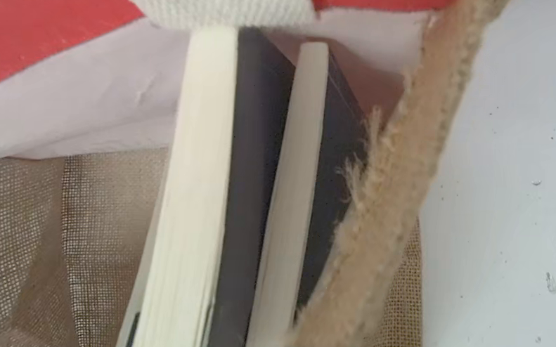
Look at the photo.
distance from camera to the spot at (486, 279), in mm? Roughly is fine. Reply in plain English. Roughly 290 mm from the viewpoint.
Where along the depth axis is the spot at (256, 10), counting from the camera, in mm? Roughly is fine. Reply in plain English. 95 mm or so.
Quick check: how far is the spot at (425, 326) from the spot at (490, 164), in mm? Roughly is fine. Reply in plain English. It's about 100 mm.
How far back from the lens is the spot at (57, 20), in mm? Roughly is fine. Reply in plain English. Roughly 97 mm from the viewpoint.
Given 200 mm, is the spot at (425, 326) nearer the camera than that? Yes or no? no
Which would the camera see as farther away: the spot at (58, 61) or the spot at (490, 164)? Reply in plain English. The spot at (490, 164) lies farther out.
